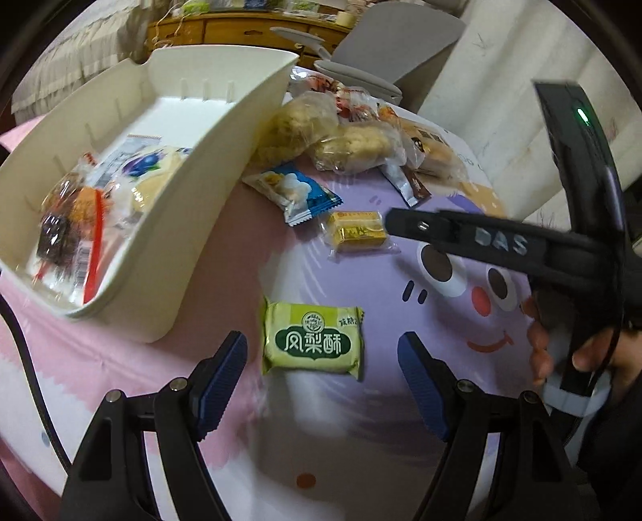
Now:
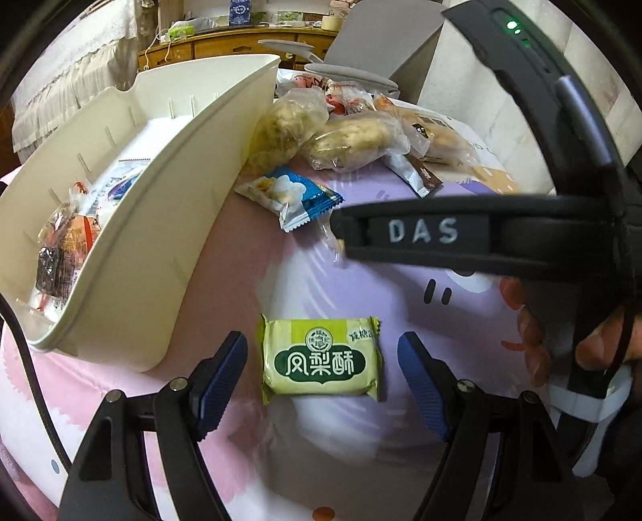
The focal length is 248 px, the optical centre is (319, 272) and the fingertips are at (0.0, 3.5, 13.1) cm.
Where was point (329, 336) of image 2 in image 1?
[322, 320]
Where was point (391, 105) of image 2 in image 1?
[394, 116]
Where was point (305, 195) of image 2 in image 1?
[310, 194]
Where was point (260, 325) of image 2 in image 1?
[262, 306]
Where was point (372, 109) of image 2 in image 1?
[376, 118]
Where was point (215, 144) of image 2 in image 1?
[236, 138]
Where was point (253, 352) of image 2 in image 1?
[253, 330]
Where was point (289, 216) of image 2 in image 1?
[294, 212]
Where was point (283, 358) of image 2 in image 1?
[282, 336]
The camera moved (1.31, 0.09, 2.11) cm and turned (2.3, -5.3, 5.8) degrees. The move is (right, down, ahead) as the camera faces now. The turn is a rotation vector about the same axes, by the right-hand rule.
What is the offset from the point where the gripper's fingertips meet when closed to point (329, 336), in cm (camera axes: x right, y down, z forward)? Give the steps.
In image 1: (322, 320)
Lens distortion: small
With the camera's turn undone = (322, 320) rotated by (-2.3, 5.3, -5.8) degrees = (351, 329)
Shift in x = 351 - 329 = 22 px
Pixels from centre = 351 - 319 = 32 px
Depth = (focal length * move right - pixels from centre * move ahead) / shift = (248 * 1.31 - 32 * 2.11) / 22 = (324.88 - 67.52) / 22 = 257.36 / 22 = 11.7 cm
Right of the camera = (x - centre x) * depth / focal length = (329 - 319) * 11.7 / 248 = 0.5 cm
Down from the camera = (y - centre y) * depth / focal length = (336 - 272) * 11.7 / 248 = 3.0 cm
Offset = (right, down, depth) - fingertips = (0.5, 3.0, 11.7) - (0.0, 3.5, 13.1) = (0.5, -0.5, -1.4) cm
Between the fingers? yes
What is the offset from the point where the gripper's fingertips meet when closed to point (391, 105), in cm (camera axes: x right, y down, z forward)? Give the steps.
In image 1: (394, 116)
Lens distortion: too large to triangulate
Estimated depth: about 22.6 cm
Right of the camera: about 8.2 cm
Down from the camera: about -19.1 cm
Offset = (right, down, depth) - fingertips = (8.2, -19.1, 22.6) - (0.0, 3.5, 13.1) = (8.2, -22.6, 9.5) cm
Between the fingers? no
